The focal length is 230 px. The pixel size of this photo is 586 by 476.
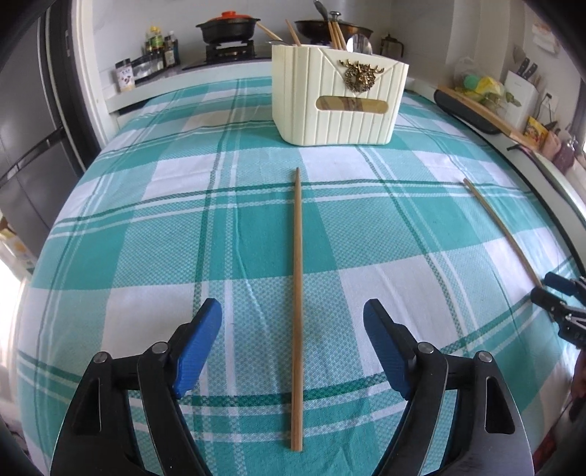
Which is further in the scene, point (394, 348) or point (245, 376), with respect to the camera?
point (245, 376)

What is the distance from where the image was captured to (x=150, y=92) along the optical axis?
45.8 cm

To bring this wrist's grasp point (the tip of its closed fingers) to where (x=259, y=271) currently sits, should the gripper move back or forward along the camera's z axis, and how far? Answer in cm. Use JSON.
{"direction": "forward", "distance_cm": 2.3}

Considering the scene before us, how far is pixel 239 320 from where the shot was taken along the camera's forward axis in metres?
0.131

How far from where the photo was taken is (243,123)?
0.309 meters

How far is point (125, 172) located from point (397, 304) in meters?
0.339

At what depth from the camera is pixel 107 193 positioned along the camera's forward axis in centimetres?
20.8

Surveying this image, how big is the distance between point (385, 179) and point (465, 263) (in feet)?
0.407

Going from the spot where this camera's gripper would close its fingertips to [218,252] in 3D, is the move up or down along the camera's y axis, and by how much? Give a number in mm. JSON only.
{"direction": "up", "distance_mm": 27}

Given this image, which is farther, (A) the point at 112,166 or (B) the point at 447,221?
(A) the point at 112,166

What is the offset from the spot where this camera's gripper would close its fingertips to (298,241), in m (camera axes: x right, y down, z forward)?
(0.006, -0.036, 0.037)

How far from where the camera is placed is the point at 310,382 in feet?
0.358

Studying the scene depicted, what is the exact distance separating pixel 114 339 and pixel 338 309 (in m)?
0.158

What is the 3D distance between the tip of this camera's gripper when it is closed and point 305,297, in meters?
0.016

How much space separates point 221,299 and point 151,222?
0.107m

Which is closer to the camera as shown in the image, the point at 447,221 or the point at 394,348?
the point at 394,348

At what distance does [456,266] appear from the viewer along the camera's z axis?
0.158 meters

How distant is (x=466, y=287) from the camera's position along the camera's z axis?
0.144m

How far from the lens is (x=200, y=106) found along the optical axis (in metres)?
0.383

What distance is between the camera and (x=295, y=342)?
0.123 meters

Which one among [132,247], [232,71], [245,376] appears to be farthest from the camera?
[232,71]

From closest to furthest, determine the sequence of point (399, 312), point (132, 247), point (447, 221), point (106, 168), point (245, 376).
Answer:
point (245, 376), point (399, 312), point (132, 247), point (447, 221), point (106, 168)

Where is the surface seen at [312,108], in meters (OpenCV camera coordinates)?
(0.024, -0.151, 0.223)

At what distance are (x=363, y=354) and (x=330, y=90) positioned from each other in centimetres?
25.1

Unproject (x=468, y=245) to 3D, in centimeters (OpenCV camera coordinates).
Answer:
(17.5, 0.3, 17.3)

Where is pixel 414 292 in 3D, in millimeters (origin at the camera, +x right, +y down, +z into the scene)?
(89, 36, 144)

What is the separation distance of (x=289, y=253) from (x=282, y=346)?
0.067 meters
